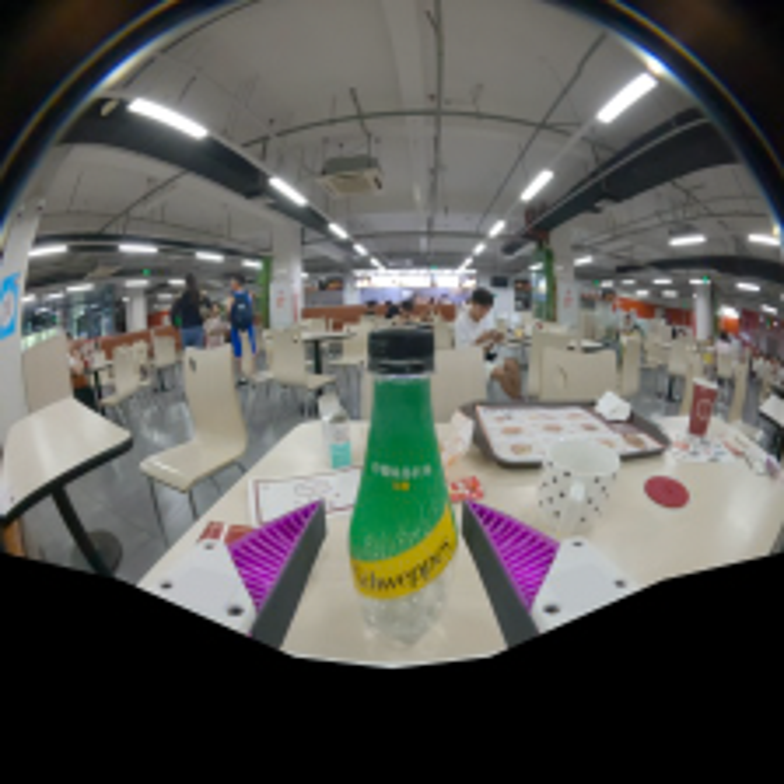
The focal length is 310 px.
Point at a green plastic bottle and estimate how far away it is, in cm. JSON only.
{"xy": [404, 533], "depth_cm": 13.5}
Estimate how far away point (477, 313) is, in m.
2.43
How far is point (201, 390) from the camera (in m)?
1.16
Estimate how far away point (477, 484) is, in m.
0.37
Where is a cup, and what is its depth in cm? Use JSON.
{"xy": [579, 495], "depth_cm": 23.9}
